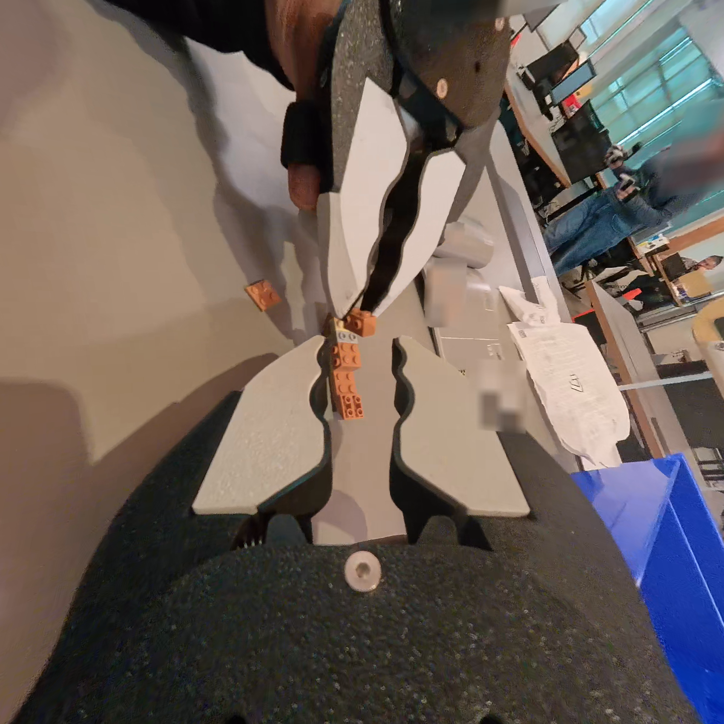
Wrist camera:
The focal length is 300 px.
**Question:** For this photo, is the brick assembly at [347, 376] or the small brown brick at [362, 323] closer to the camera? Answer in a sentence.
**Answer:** Comparing how far the brick assembly at [347, 376] and the small brown brick at [362, 323] are from the camera, the nearer is the small brown brick.

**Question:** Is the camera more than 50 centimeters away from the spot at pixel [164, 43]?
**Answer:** no

